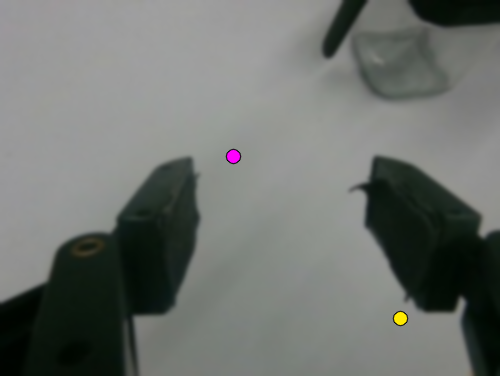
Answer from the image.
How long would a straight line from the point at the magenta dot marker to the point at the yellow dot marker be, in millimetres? 136 mm
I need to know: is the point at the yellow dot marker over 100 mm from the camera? yes
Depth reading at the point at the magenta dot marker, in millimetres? 216 mm
